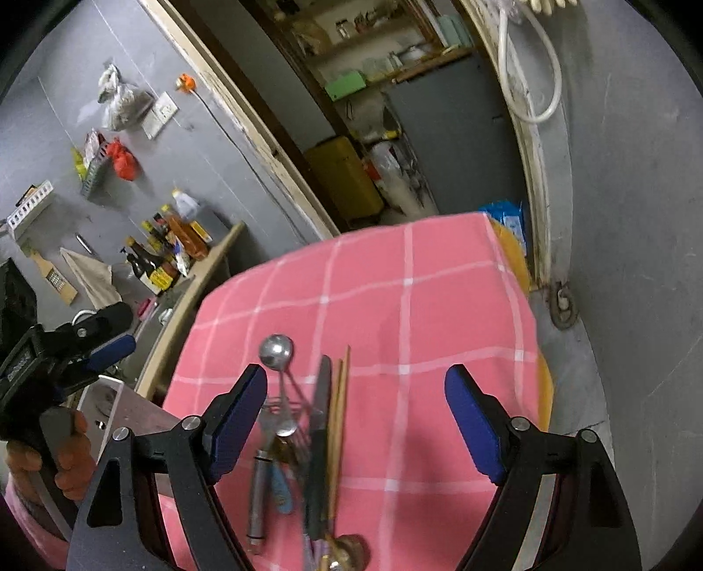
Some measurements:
Q: How much extra distance from the camera does the spot at pixel (441,130) have compared with the spot at pixel (430,298)? Answer in a sentence.
A: Along the optical axis, the spot at pixel (441,130) is offset behind the spot at pixel (430,298) by 59.9cm.
Q: What distance separates the spot at pixel (351,265) from the camera? Answer in a sentence.
A: The camera sees the spot at pixel (351,265) at a depth of 34.0cm.
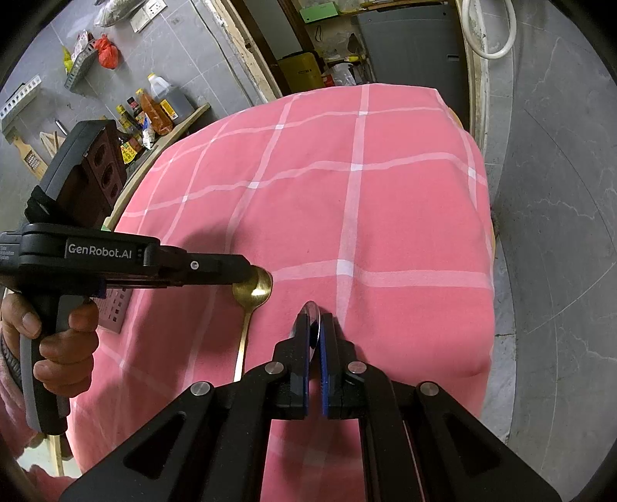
Q: What distance separates the spot at pixel (144,385) from the camera? Answer in a sentence.
A: The camera sees the spot at pixel (144,385) at a depth of 14.8cm.
